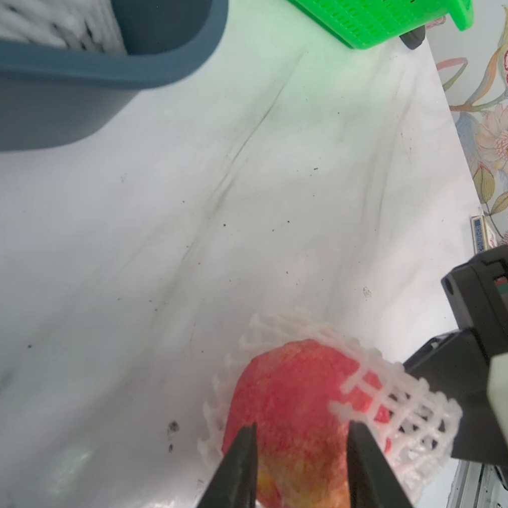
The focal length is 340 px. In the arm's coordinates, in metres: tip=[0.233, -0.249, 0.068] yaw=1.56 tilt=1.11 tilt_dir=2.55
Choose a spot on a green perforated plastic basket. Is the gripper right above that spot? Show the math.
Green perforated plastic basket: pixel (371, 0)
Spot straight below the gripper: (305, 443)
Gap right in the picture: about 0.077 m
Gap up in the picture: about 0.265 m
Picture right, in the arm's axes = (cos(yaw), sin(yaw)) = (cos(1.56), sin(1.56)) = (0.011, 1.000)
Picture up, in the arm's axes = (-sin(yaw), cos(yaw)) = (-1.000, 0.011)
Move = gap right * picture right + gap up * picture up = 0.077 * (0.011, 1.000) + 0.265 * (-1.000, 0.011) = (-0.264, 0.080) m
New position = tip + move = (0.233, -0.249) + (-0.264, 0.080) = (-0.031, -0.169) m
Length of the move = sqrt((-0.264)^2 + 0.080^2) = 0.276 m
Lined up (within 0.02 m)? 0.276 >= 0.02, so no
